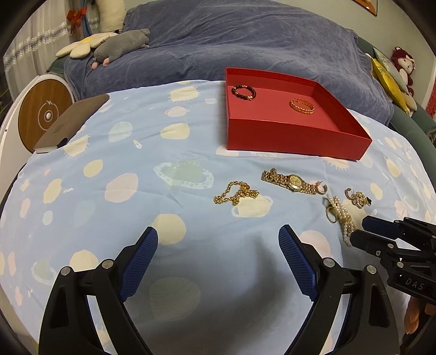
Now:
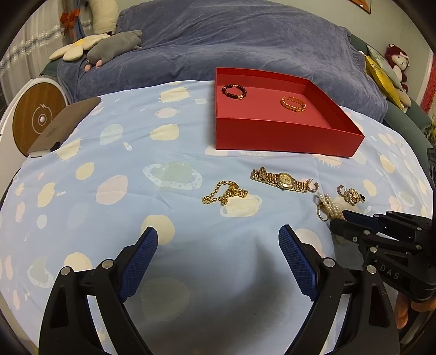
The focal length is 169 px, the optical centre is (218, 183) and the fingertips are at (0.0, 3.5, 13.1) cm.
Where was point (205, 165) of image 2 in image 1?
[216, 165]
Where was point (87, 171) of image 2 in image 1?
[95, 168]
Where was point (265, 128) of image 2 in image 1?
[275, 130]
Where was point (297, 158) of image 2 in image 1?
[306, 160]
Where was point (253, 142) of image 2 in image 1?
[263, 143]
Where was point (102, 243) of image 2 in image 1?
[109, 242]
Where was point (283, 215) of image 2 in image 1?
[293, 216]
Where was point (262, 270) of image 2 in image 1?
[265, 270]
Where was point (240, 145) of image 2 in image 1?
[250, 146]
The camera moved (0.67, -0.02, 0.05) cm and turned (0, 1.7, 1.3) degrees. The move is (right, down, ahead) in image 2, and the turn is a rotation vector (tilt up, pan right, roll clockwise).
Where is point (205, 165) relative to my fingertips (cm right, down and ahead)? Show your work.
In image 1: (216, 165)
Lens distortion: small
Corrected for the turn = (216, 165) rotated by (0, -1.7, -1.3) degrees = (211, 165)
Shift in x = 211 - 205 = 6 px, too small to triangulate
Estimated depth ≈ 20.1 cm
Right of the camera = (x - centre x) × depth / focal length = (205 - 218) × 20.1 / 169 = -1.5 cm
Down from the camera = (y - centre y) × depth / focal length = (165 - 183) × 20.1 / 169 = -2.1 cm
Offset = (right, down, depth) - fingertips = (-1.5, -2.1, 20.1) - (0.0, 3.5, 13.1) = (-1.5, -5.6, 7.0) cm
If I closed now, would that point be between the fingertips? no
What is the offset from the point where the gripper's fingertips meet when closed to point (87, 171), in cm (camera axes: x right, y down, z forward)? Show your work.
In image 1: (95, 168)
Lens distortion: too large to triangulate
Estimated depth ≈ 18.9 cm
Right of the camera ≈ -19.0 cm
Down from the camera ≈ -1.8 cm
Offset = (right, down, depth) - fingertips = (-19.0, -1.8, 18.9) - (0.0, 3.5, 13.1) = (-19.0, -5.3, 5.8) cm
If I closed now, would that point be between the fingertips? no
